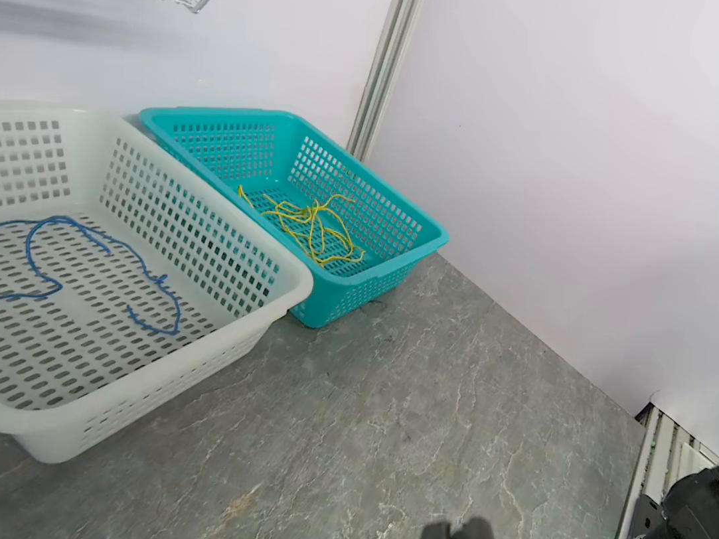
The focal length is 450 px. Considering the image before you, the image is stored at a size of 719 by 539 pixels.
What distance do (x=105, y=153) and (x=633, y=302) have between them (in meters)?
0.756

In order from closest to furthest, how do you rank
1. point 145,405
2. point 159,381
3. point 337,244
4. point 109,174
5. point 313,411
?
point 159,381
point 145,405
point 313,411
point 109,174
point 337,244

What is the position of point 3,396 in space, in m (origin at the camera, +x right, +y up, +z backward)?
(-0.267, -0.094, -0.403)

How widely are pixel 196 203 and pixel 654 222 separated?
0.633 metres

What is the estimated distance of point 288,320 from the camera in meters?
0.571

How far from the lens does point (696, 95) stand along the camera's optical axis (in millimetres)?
560

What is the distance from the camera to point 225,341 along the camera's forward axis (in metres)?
0.378

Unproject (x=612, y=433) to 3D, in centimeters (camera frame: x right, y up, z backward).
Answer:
(37.1, -22.6, -58.8)

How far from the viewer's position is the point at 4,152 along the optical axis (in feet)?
1.755

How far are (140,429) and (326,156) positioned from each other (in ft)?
1.553

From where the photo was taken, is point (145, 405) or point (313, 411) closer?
point (145, 405)

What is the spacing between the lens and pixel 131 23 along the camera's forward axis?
0.591 m

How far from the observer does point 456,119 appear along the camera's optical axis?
809mm

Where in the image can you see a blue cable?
(8, 268)

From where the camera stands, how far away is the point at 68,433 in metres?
0.339

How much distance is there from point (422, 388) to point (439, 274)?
26.0cm

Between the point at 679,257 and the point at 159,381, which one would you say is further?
the point at 679,257

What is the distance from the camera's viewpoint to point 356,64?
852mm
